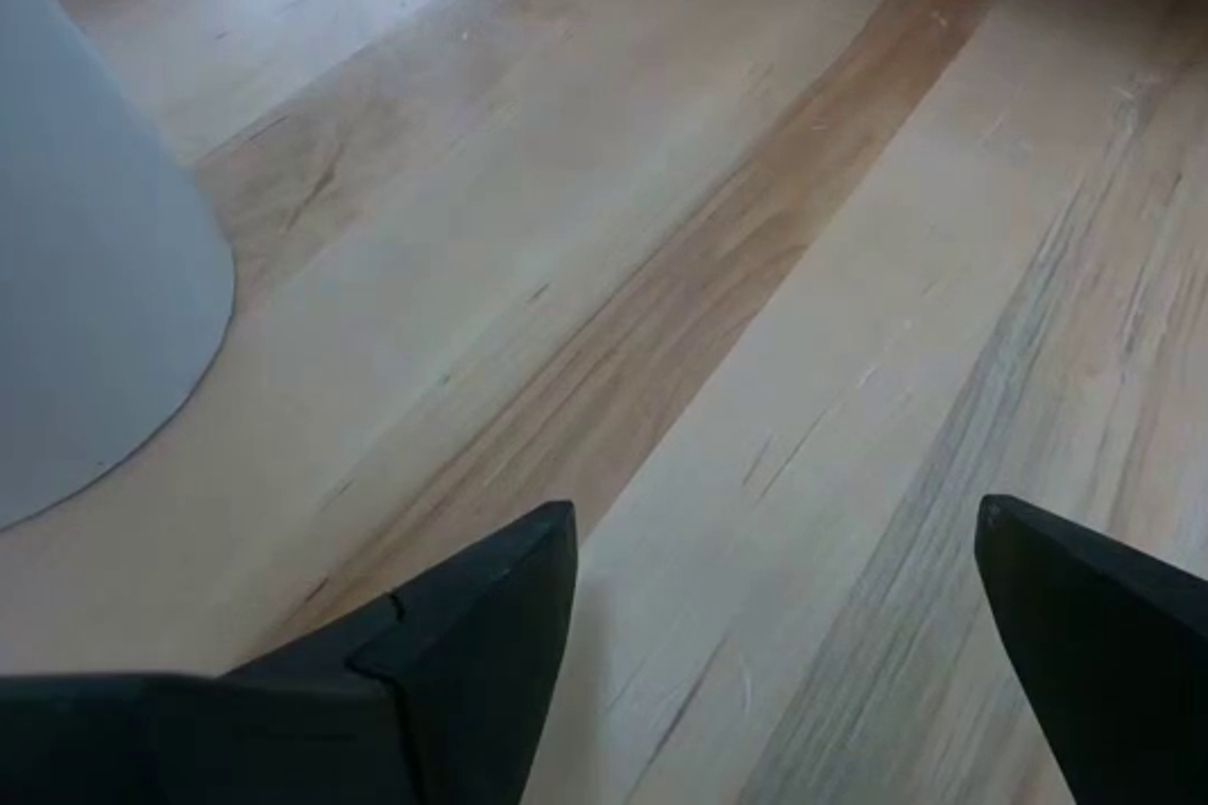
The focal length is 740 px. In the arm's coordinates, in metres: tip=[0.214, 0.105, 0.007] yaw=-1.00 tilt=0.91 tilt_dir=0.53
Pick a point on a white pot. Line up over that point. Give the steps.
White pot: pixel (69, 259)
Going straight down, the gripper lands at: (763, 570)
Error right in the picture ~ -0.105 m
Error up in the picture ~ 0.033 m
Picture right, in the arm's axes = (cos(yaw), sin(yaw)) = (cos(-1.00), sin(-1.00)) = (0.540, -0.841)
Picture up, in the arm's axes = (-sin(yaw), cos(yaw)) = (0.841, 0.540)
Move = error right * picture right + error up * picture up = -0.105 * (0.540, -0.841) + 0.033 * (0.841, 0.540) = (-0.029, 0.106) m
New position = tip + move = (0.214, 0.105) + (-0.029, 0.106) = (0.185, 0.211) m
Length of the move = sqrt((-0.029)**2 + 0.106**2) = 0.110 m
Lined up already (within 0.02 m)? 0.110 >= 0.02, so no
